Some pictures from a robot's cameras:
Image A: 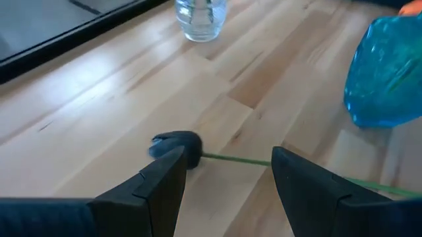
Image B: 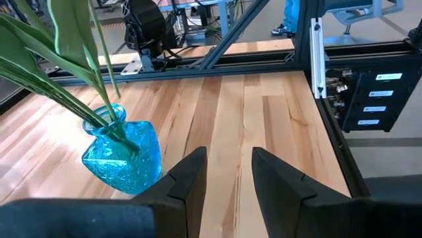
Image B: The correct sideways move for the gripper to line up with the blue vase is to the left.
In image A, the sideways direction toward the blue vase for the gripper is right.
